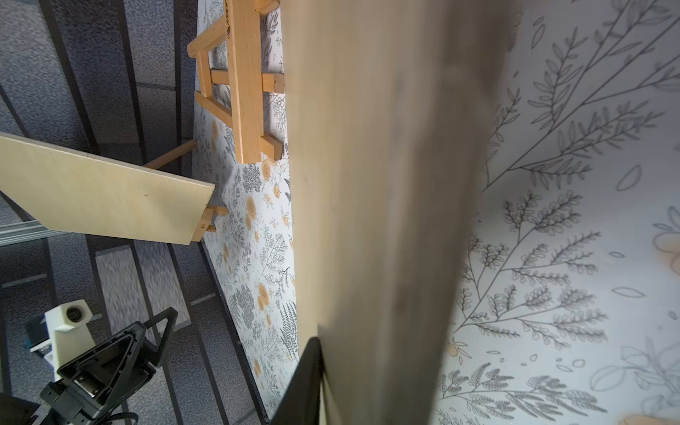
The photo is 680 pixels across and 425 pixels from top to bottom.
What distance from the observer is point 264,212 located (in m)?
0.39

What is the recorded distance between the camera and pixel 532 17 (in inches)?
4.65

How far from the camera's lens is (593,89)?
0.11m

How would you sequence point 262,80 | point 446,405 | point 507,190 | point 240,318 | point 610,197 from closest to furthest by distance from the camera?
point 610,197 → point 507,190 → point 446,405 → point 262,80 → point 240,318

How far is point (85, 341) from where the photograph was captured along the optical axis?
301mm

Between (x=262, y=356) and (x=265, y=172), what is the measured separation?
435 mm

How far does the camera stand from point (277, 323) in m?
0.45

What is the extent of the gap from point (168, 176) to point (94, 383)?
27.0cm

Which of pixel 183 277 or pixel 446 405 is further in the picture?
pixel 183 277

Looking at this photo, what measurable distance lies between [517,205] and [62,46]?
2.405 ft

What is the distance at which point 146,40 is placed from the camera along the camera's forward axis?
481mm

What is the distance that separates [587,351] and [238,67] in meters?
0.37

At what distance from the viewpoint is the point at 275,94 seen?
0.29 m

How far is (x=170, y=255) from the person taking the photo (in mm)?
795

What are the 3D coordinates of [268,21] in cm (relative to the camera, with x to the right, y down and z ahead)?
(-8.6, -20.7, 27.2)

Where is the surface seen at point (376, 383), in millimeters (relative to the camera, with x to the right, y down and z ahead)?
(9, 43, 65)
